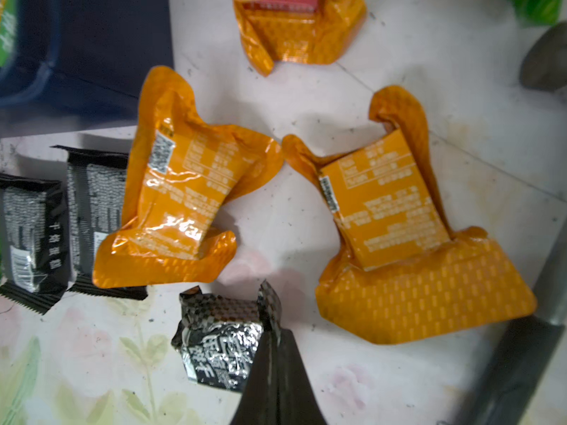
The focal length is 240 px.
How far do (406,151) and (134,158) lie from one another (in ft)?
0.332

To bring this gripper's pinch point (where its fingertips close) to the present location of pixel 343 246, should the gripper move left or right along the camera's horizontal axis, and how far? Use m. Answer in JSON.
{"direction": "right", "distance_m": 0.029}

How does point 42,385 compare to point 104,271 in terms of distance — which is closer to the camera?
point 104,271

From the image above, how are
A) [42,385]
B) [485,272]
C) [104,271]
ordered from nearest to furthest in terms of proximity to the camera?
[485,272] < [104,271] < [42,385]

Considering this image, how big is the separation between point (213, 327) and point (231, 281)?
2.5 cm

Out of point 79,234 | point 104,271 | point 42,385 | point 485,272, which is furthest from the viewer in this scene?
point 42,385

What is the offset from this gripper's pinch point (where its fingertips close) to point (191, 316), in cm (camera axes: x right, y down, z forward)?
(-4.0, -0.3, 1.5)

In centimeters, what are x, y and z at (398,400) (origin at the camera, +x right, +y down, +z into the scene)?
(5.4, 8.4, 11.7)

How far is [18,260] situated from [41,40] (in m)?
0.134

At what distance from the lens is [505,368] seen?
0.312 ft

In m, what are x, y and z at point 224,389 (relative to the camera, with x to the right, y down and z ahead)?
(-0.026, 0.072, 0.103)

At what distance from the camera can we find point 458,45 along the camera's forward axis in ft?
0.296

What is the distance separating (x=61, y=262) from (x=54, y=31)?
0.450 feet

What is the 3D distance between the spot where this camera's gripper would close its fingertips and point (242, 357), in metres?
0.018

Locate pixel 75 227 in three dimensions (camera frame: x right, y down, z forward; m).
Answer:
(-0.116, 0.008, 0.127)

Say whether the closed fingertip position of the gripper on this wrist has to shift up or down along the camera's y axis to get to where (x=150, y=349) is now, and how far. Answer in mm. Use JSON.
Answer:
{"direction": "down", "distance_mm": 31}

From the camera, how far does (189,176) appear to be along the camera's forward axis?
9.2 cm

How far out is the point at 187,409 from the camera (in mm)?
148

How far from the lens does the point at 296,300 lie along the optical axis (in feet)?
0.395

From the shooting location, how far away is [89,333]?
0.158 meters

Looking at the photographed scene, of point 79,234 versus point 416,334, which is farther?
point 79,234

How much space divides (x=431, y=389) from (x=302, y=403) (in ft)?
0.279

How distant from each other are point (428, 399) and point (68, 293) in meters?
0.219

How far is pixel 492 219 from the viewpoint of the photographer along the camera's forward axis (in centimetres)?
9.7

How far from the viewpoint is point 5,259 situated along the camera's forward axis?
0.457 ft

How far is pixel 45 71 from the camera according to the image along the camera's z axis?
0.068 m

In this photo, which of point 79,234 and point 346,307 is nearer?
point 346,307
